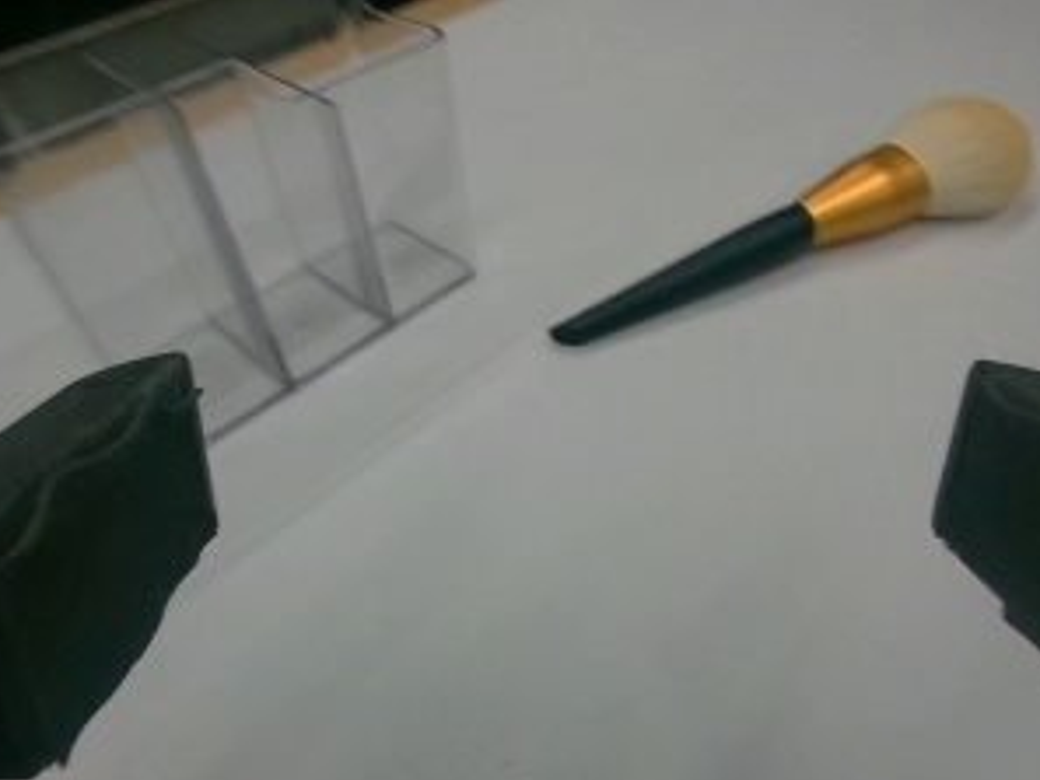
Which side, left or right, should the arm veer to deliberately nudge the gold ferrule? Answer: right
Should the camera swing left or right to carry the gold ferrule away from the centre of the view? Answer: left
